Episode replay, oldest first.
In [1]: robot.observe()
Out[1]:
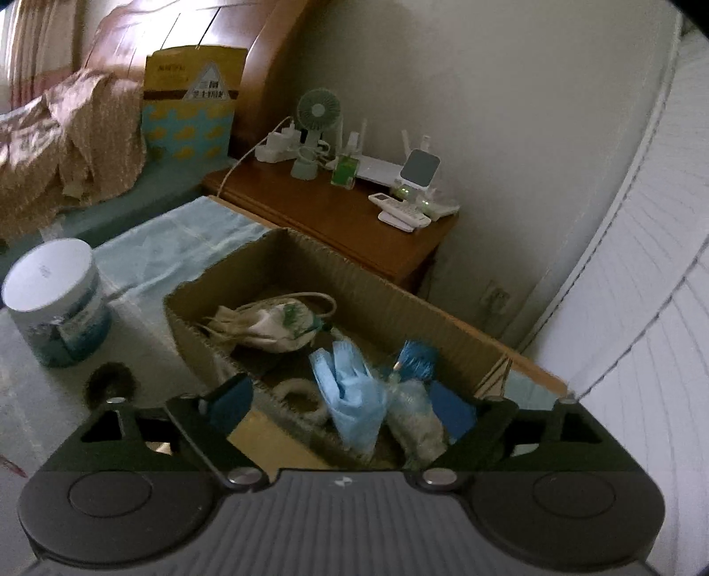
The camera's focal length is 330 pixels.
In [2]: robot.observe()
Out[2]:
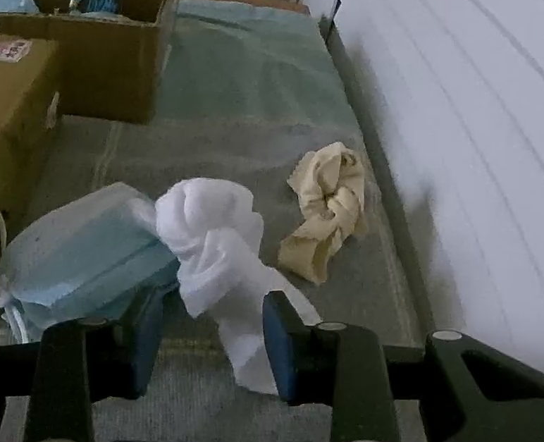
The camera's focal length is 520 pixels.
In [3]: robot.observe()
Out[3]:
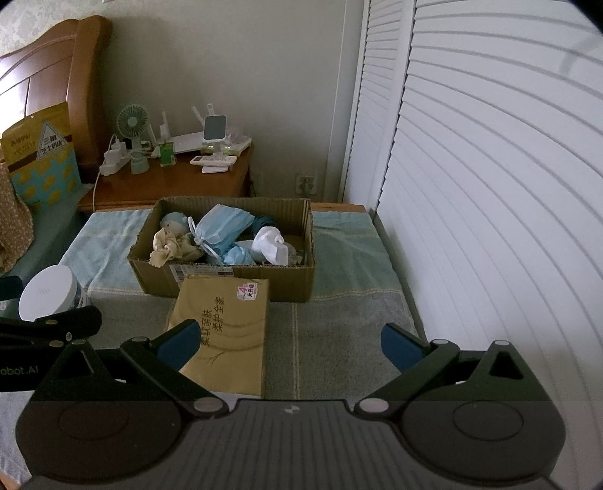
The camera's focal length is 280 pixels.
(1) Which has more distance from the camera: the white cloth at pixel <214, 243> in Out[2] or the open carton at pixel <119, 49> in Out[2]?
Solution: the open carton
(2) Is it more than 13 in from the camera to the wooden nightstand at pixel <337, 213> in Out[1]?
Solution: yep
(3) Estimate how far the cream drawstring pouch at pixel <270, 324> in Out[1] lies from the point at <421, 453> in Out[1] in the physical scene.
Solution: about 5.3 in
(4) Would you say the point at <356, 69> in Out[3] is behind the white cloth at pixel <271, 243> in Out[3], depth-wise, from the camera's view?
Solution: yep
